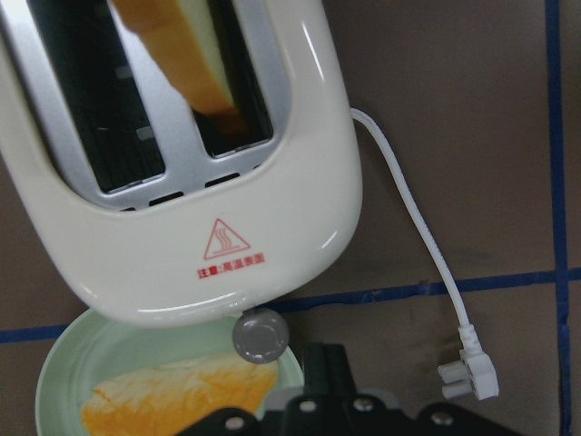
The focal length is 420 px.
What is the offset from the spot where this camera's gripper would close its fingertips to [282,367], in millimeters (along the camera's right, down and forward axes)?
(-20, 53, 152)

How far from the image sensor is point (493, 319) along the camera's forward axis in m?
0.324

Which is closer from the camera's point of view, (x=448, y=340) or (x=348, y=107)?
(x=348, y=107)

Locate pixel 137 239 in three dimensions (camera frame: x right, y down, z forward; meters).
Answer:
(-0.058, 0.009, 0.155)

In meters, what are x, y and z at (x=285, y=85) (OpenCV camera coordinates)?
(-0.004, -0.047, 0.151)

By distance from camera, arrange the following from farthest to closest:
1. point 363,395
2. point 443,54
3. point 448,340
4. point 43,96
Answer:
point 448,340 > point 443,54 > point 43,96 > point 363,395

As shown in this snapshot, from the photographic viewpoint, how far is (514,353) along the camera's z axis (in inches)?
12.90

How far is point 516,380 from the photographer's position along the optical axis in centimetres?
33.0

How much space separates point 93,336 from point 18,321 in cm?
6.3

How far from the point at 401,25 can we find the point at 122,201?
0.238m

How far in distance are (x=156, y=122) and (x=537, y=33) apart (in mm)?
288

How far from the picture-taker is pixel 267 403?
1.019 ft

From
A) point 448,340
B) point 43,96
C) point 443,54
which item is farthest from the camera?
point 448,340

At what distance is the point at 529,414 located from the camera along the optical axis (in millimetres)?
334

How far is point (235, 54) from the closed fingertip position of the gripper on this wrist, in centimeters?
12.7

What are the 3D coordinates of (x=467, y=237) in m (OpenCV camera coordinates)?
(0.129, 0.017, 0.317)

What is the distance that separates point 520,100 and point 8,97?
12.34 inches

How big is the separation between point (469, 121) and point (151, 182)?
24.3 centimetres

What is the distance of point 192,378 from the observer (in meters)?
0.286

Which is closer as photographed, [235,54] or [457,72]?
[235,54]

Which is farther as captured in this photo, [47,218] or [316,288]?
[316,288]

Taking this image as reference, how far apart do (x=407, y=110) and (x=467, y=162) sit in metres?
0.059

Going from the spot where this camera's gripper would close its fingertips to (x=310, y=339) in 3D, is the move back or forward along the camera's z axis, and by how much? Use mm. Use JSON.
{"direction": "forward", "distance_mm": 164}

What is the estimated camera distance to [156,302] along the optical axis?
158 mm

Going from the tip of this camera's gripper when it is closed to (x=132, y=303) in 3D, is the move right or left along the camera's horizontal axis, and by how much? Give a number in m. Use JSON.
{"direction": "left", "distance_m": 0.073}

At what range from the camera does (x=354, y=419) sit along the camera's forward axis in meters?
0.107

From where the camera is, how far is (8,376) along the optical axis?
0.320 m
